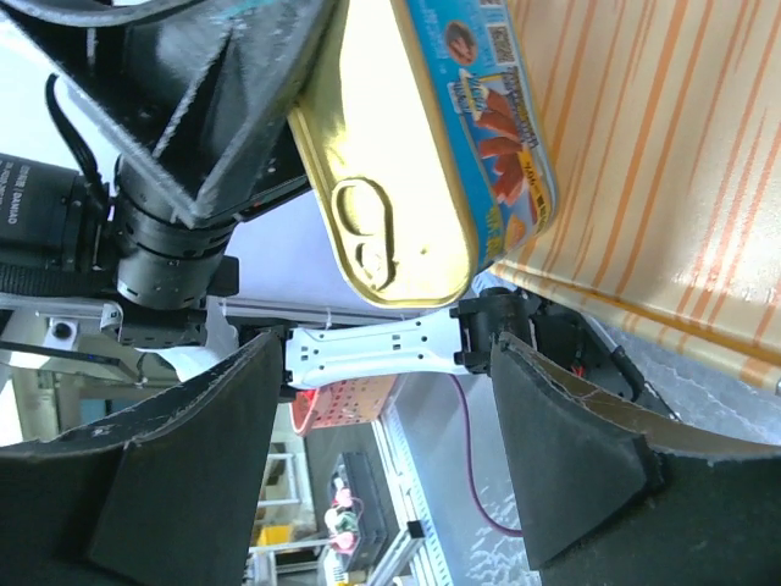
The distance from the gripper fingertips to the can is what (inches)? Approx. 2.7 inches.
